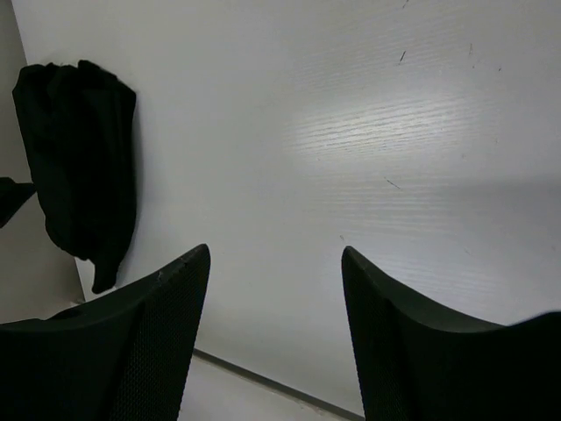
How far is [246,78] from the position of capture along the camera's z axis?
0.352 metres

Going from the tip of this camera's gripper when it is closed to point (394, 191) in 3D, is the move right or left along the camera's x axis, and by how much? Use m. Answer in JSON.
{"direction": "right", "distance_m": 0.093}

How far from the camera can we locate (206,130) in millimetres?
405

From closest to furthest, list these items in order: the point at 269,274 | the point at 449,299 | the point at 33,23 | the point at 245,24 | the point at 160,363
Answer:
the point at 160,363, the point at 449,299, the point at 245,24, the point at 269,274, the point at 33,23

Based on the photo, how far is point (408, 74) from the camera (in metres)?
0.257

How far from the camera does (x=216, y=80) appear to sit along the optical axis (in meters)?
0.377

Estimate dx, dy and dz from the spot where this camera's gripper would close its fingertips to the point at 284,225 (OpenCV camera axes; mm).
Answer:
(2, 0, 215)

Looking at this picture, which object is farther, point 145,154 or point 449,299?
point 145,154

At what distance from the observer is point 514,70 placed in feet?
0.713

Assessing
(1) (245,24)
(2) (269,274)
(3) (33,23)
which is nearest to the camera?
(1) (245,24)

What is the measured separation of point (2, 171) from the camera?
704 mm

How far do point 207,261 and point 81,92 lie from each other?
47.5 cm

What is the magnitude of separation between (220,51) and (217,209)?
0.588 ft

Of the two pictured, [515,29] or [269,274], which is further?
[269,274]

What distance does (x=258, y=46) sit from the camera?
0.334m

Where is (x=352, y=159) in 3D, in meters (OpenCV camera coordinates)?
(0.056, -0.042, 0.300)

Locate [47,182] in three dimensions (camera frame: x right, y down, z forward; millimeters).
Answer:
(-408, -43, 576)

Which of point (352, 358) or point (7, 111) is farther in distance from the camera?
point (7, 111)

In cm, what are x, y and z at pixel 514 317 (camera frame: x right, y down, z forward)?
(16.6, 8.0, 24.9)

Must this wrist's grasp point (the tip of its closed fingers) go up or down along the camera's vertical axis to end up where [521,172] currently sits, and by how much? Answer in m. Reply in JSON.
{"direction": "up", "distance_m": 0.043}

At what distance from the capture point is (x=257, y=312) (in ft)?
1.383

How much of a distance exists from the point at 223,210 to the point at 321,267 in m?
0.143

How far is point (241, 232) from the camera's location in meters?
0.407

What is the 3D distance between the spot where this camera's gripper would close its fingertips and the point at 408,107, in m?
0.178

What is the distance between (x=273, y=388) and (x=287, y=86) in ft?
1.168

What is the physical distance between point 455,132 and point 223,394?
462 millimetres

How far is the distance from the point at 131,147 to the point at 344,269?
467 millimetres
